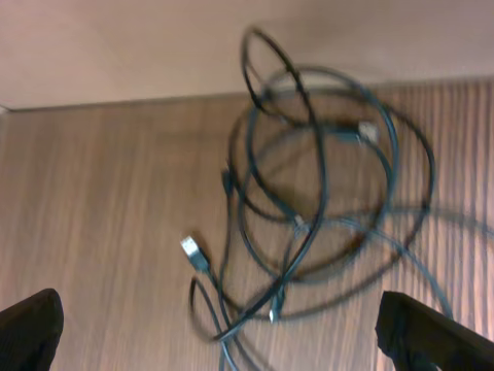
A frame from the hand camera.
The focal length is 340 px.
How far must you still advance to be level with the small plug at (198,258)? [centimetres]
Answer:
Estimated 18 cm.
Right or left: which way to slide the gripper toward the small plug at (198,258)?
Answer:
Left, no doubt.
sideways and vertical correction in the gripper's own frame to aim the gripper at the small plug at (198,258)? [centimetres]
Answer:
You'd move 3 cm left and 12 cm down.
